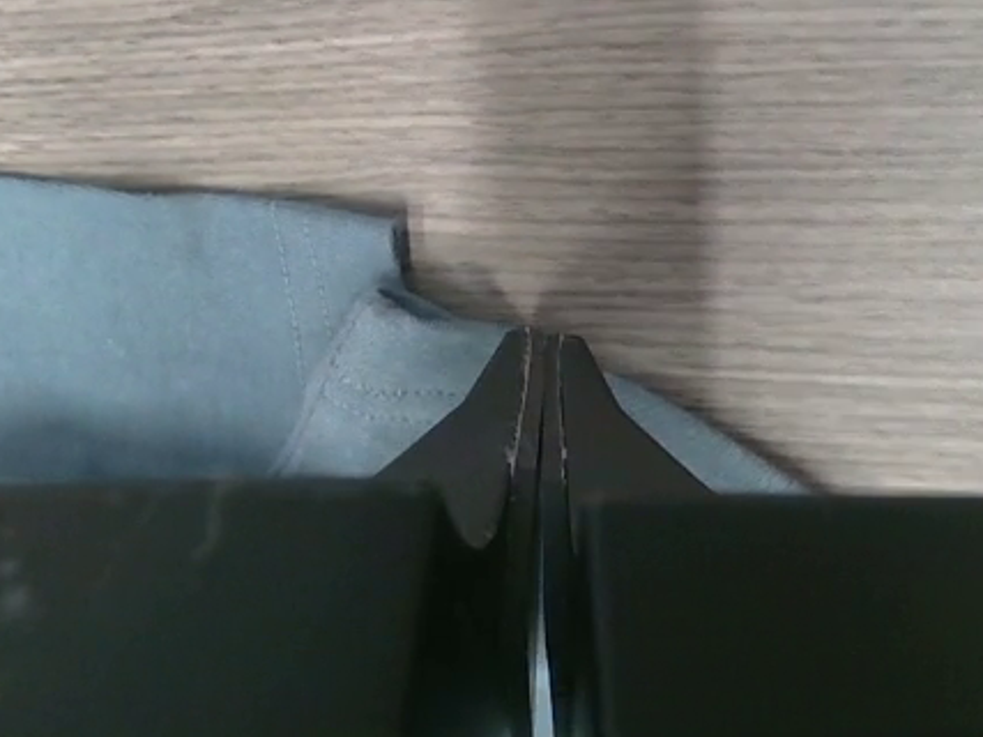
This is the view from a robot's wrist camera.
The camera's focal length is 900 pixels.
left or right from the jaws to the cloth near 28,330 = Left
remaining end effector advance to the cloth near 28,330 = 0.016 m
